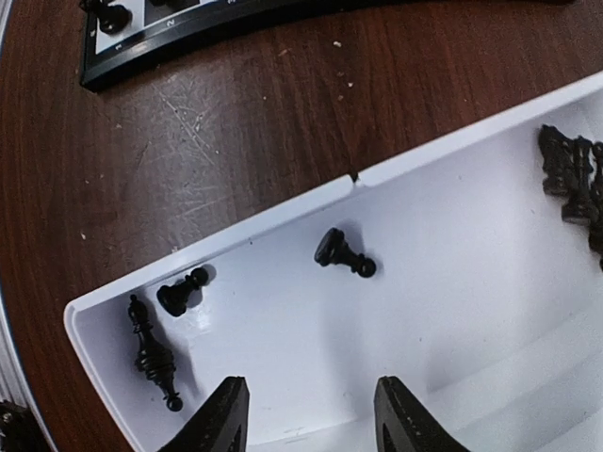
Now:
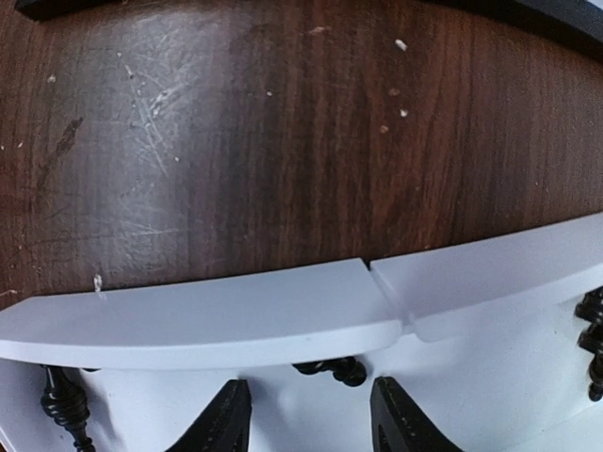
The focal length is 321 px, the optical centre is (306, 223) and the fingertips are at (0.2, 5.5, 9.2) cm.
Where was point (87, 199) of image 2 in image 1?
[159, 195]
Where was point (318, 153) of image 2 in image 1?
[303, 123]
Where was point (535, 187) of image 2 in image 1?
[465, 103]
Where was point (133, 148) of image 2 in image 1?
[187, 153]
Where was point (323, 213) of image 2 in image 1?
[316, 159]
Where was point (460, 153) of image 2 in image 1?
[396, 97]
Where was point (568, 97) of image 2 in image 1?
[473, 33]
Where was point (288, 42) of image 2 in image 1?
[268, 65]
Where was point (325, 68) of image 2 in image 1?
[294, 73]
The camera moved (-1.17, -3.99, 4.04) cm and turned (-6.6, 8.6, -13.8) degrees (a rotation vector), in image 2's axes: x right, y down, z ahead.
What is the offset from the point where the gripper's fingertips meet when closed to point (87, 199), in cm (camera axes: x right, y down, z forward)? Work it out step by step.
In image 1: (159, 195)
Lens distortion: large, but it has little effect on this depth
Without the rotation = (159, 195) rotated by (6.6, -8.6, 13.8) degrees = (109, 109)
Shift in y = 109 - 199 = -90 px
Pixels from centre = 109 - 223 = -114 px
Depth = (focal length × move down - pixels from centre × move ahead) / shift = (321 × (-3.99) - (-114) × 4.04) / (-90) = (-1280.79 - (-460.56)) / (-90) = -820.23 / (-90) = 9.1 cm
Right of the camera ≈ -7.4 cm
Down from the camera ≈ -0.8 cm
From the fingertips = (right, down, depth) - fingertips = (-7.4, -0.8, 9.1) - (0.2, 5.5, 9.2) = (-7.6, -6.3, -0.1) cm
Is that point where the fingertips would close? no
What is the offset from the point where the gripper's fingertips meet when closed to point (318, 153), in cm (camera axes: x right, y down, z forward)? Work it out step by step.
In image 1: (303, 123)
Lens distortion: small
Without the rotation = (303, 123) rotated by (6.6, -8.6, 13.8) degrees = (284, 77)
Shift in y = 77 - 153 = -76 px
Pixels from centre = 77 - 223 = -146 px
Depth = (focal length × move down - pixels from centre × move ahead) / shift = (321 × (-3.99) - (-146) × 4.04) / (-76) = (-1280.79 - (-589.84)) / (-76) = -690.95 / (-76) = 9.1 cm
Right of the camera = (x - centre x) × depth / focal length = (318 - 306) × 9.1 / 321 = 0.3 cm
Down from the camera = (y - centre y) × depth / focal length = (153 - 223) × 9.1 / 321 = -2.0 cm
From the fingertips = (right, down, depth) - fingertips = (0.3, -2.0, 9.1) - (0.2, 5.5, 9.2) = (0.1, -7.5, -0.1) cm
Is that point where the fingertips would close? no
